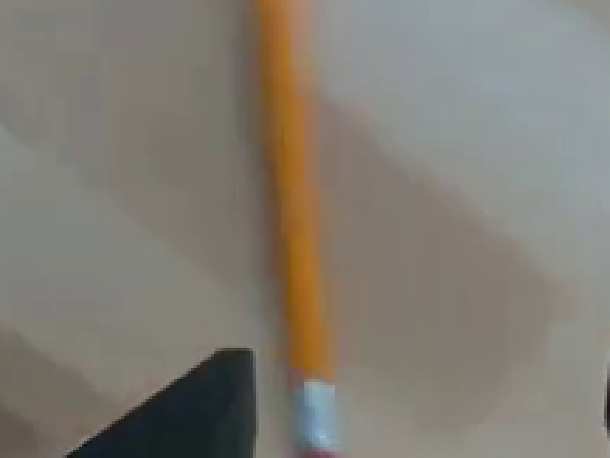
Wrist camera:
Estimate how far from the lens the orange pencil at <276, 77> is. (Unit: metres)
0.191 metres, roughly.
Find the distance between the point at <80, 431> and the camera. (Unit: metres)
The depth is 0.188 metres.
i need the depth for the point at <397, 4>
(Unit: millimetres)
About 194 millimetres from the camera.
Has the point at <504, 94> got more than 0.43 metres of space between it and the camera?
No
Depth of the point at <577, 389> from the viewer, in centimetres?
It's roughly 19.8 centimetres from the lens.
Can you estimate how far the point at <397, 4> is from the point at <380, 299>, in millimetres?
Straight line: 63 millimetres.
